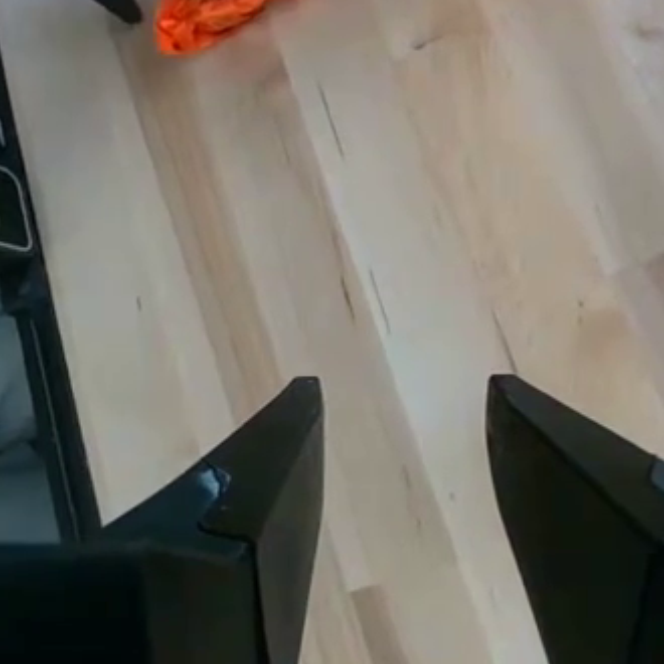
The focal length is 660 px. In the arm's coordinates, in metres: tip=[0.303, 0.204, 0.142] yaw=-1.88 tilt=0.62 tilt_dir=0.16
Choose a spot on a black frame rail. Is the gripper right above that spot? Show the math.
Black frame rail: at (21, 286)
Spot straight below the gripper: (505, 418)
Error right in the image ≈ -0.216 m
Error up in the image ≈ 0.059 m
Image right, in the arm's axes = (cos(yaw), sin(yaw)) = (cos(-1.88), sin(-1.88)) = (-0.304, -0.953)
Image up, in the arm's axes = (-sin(yaw), cos(yaw)) = (0.953, -0.304)
Move = error right · image right + error up · image up = -0.216 · (-0.304, -0.953) + 0.059 · (0.953, -0.304) = (0.122, 0.188) m
New position = tip + move = (0.303, 0.204) + (0.122, 0.188) = (0.425, 0.392) m
Length of the move = √(0.122² + 0.188²) = 0.224 m
Lined up (within 0.02 m)? 0.224 ≥ 0.02, so no
